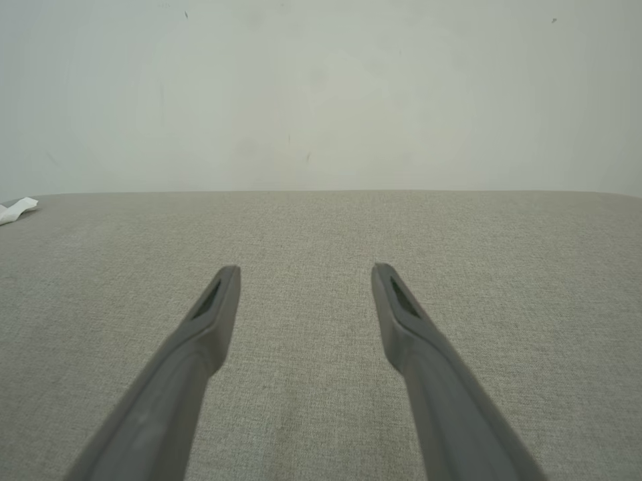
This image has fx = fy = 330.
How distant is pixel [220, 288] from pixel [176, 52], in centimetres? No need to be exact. About 62 centimetres, straight-line.
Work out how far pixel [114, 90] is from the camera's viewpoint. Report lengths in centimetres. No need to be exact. Around 61 centimetres.
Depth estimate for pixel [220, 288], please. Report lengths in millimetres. Close to 95 millimetres.
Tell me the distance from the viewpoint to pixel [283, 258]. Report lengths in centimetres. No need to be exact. Maybe 31 centimetres.
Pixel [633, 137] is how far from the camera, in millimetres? Maybe 541 millimetres.
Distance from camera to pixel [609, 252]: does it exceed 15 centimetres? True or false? True
